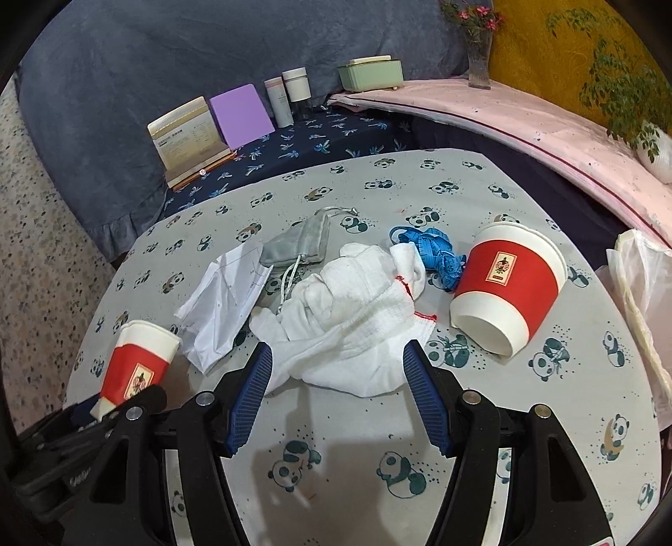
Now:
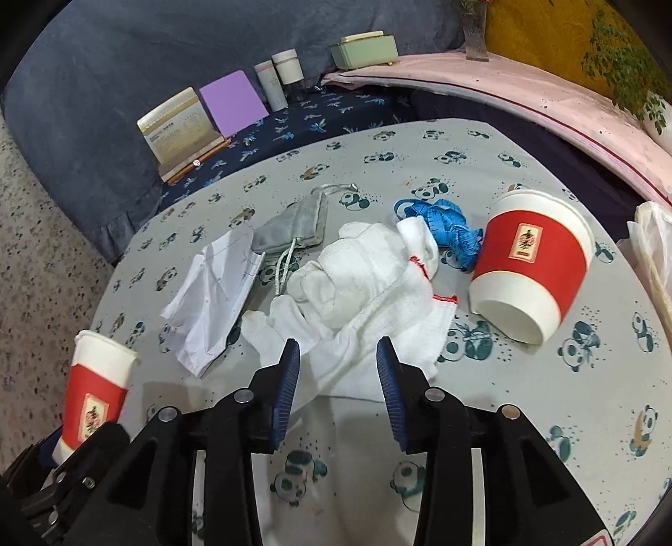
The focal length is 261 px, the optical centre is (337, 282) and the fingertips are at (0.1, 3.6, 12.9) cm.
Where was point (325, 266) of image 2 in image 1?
[326, 280]
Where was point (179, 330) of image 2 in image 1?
[189, 330]
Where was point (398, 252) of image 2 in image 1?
[389, 272]
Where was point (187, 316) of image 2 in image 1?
[198, 317]
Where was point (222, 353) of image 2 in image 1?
[229, 352]
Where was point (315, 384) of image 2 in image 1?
[311, 381]
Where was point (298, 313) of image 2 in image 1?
[303, 316]
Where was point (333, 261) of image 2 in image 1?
[333, 276]
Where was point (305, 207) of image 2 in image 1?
[309, 227]
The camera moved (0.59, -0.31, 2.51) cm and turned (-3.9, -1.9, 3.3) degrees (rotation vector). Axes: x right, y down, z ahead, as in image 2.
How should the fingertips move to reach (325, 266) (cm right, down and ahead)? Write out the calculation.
Match in image 1: (326, 280)
Lens distortion: small
Without the rotation = (326, 280) rotated by (3.9, 1.9, -3.3) degrees = (334, 263)
Disparity in x = 334 - 325 = 9 px, too small to triangulate
Estimated depth: about 16.4 cm
Right of the camera = (x - centre x) * depth / focal length = (325 - 337) * 16.4 / 261 = -0.8 cm
Down from the camera = (y - centre y) * depth / focal length = (266 - 282) * 16.4 / 261 = -1.0 cm
From the fingertips = (right, down, depth) - fingertips = (-0.8, -1.0, 16.4) - (0.1, 3.6, 12.9) = (-0.9, -4.6, 3.5) cm
If I closed now, would that point be between the fingertips? no
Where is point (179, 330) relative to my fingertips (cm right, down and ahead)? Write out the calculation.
Match in image 1: (189, 330)
Lens distortion: too large to triangulate
Estimated depth: about 16.5 cm
Right of the camera: about -11.7 cm
Down from the camera: about 3.6 cm
From the fingertips = (right, down, depth) - fingertips = (-11.7, 3.6, 16.5) - (0.1, 3.6, 12.9) = (-11.8, 0.0, 3.6) cm
If I closed now, would that point be between the fingertips? no
